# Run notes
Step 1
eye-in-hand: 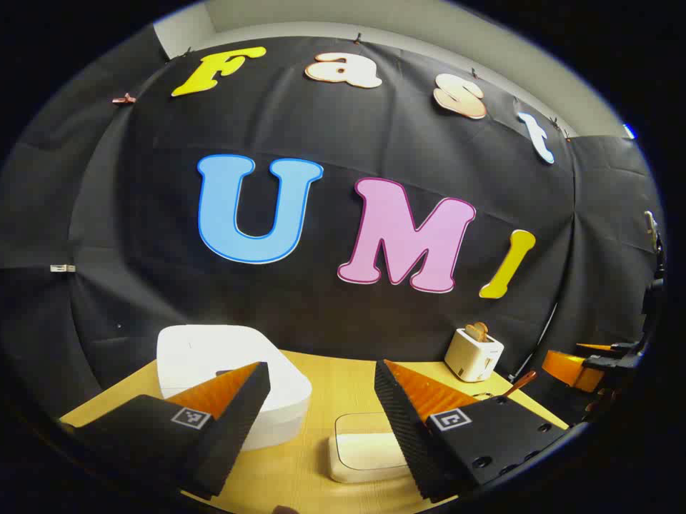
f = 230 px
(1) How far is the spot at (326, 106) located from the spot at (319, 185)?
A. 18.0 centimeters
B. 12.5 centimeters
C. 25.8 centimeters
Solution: C. 25.8 centimeters
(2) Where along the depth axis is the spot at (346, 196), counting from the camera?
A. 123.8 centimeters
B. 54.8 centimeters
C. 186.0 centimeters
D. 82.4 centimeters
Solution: B. 54.8 centimeters
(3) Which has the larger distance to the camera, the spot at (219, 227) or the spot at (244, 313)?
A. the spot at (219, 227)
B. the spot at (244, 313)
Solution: B. the spot at (244, 313)
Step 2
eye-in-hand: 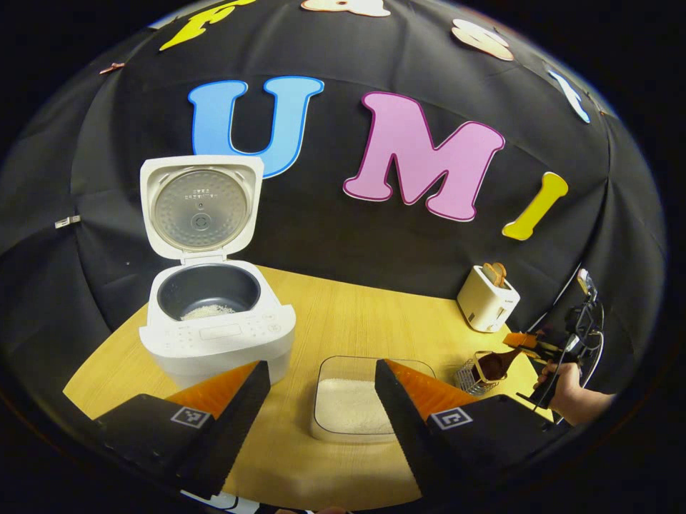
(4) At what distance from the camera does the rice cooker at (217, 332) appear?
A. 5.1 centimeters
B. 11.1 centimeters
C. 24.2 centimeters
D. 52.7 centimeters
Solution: C. 24.2 centimeters
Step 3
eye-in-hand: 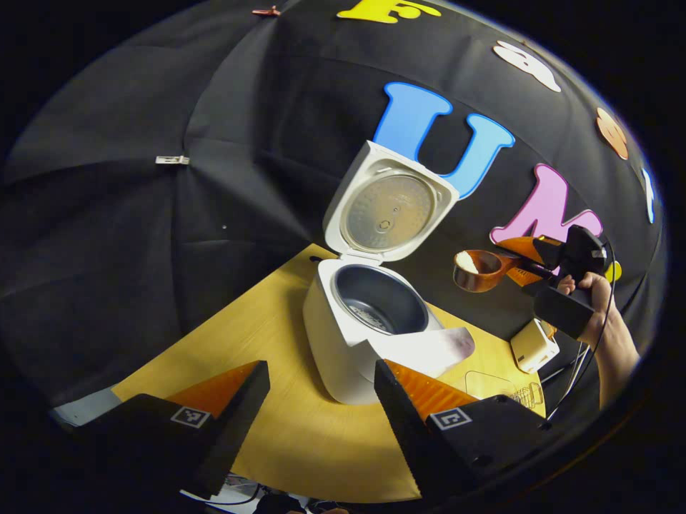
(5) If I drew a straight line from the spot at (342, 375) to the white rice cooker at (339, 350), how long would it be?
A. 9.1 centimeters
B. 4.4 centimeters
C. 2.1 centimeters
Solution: B. 4.4 centimeters
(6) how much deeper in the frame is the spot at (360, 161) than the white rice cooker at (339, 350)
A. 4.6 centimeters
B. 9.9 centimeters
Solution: A. 4.6 centimeters
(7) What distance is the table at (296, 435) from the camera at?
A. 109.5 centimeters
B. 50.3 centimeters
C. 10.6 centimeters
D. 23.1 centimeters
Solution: D. 23.1 centimeters
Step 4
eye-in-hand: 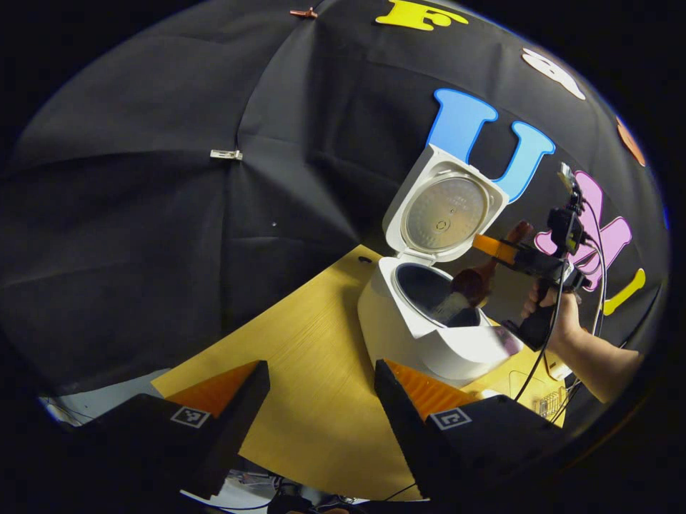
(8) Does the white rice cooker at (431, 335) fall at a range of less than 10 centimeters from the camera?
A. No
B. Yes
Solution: A. No
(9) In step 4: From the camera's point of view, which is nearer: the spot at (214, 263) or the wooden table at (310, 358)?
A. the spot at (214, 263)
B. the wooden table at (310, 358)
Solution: B. the wooden table at (310, 358)
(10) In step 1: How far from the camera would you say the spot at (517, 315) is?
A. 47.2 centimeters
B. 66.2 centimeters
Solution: B. 66.2 centimeters
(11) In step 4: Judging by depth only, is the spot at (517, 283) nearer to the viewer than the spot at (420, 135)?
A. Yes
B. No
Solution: B. No
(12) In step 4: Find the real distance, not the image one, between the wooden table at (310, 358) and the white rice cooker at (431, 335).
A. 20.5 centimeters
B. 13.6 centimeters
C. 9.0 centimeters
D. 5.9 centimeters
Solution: A. 20.5 centimeters
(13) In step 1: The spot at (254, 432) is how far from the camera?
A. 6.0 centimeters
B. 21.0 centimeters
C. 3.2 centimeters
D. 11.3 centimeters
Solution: B. 21.0 centimeters
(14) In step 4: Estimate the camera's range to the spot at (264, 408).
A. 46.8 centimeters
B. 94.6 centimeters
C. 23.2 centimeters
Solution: C. 23.2 centimeters
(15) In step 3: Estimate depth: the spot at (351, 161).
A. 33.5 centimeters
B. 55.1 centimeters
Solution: B. 55.1 centimeters
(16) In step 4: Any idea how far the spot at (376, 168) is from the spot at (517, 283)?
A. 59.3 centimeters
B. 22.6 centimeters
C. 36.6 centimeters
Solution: A. 59.3 centimeters
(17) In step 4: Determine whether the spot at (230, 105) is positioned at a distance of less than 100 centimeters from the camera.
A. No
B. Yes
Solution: B. Yes
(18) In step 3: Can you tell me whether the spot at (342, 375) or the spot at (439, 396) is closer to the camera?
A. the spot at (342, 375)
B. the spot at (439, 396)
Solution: B. the spot at (439, 396)
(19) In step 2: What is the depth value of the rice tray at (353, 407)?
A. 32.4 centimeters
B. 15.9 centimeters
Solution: A. 32.4 centimeters
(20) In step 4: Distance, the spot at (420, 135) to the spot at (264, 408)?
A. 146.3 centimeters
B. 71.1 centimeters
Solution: B. 71.1 centimeters
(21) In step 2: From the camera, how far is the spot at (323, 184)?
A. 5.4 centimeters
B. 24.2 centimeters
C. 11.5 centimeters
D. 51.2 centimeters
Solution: D. 51.2 centimeters
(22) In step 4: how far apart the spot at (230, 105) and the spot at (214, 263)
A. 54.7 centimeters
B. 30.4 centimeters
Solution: A. 54.7 centimeters
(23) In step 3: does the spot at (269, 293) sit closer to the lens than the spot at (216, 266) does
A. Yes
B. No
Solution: A. Yes
